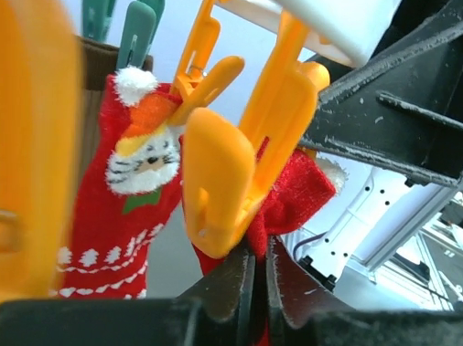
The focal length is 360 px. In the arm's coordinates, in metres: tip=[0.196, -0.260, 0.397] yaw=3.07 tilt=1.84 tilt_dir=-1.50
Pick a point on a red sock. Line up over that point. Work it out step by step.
Red sock: pixel (299, 197)
Going straight down, the gripper lands at: (260, 239)
Error right in the picture ≈ 0.002 m
Error up in the picture ≈ -0.008 m (measured parallel to the ground, though from here the point appears above the landing spot)
Picture right, in the arm's axes = (cos(yaw), sin(yaw)) = (cos(3.07), sin(3.07)) = (-0.997, 0.072)
Picture up, in the arm's axes = (-sin(yaw), cos(yaw)) = (-0.072, -0.997)
Move = error right · picture right + error up · picture up = 0.002 · (-0.997, 0.072) + (-0.008) · (-0.072, -0.997) = (-0.001, 0.008) m
Target = tip + move = (0.196, -0.260) + (-0.001, 0.008) = (0.195, -0.252) m
Length of the move = √((-0.001)² + 0.008²) = 0.008 m
Lined up before moving (within 0.02 m)? 0.008 < 0.02, so yes
